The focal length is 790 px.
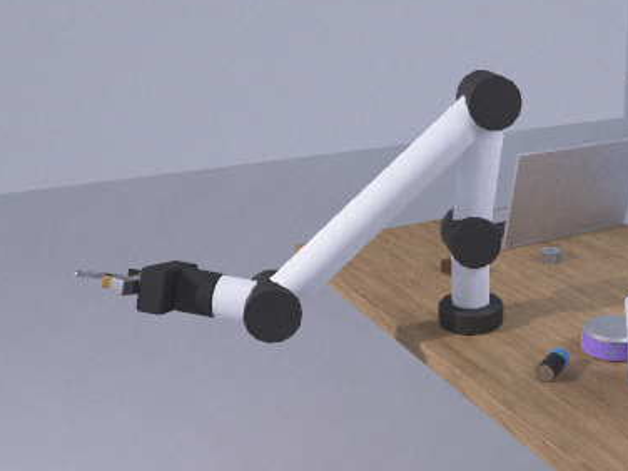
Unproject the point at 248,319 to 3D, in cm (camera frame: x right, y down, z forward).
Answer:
(-7.9, 10.6, 101.3)

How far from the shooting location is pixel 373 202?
3.353 feet

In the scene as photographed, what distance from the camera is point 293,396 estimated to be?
2398 millimetres

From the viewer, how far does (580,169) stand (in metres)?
1.42

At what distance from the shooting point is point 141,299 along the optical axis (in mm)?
1032

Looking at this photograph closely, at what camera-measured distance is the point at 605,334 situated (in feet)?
3.22

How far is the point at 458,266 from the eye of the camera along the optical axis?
1.09 metres

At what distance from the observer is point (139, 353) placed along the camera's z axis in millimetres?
2801

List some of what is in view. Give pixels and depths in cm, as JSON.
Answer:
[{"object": "laptop", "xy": [568, 191], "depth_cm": 143.2}, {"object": "can", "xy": [605, 338], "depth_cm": 97.4}]

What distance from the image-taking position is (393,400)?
2314 mm

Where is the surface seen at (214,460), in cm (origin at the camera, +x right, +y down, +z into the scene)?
(-25.0, 58.4, 211.6)
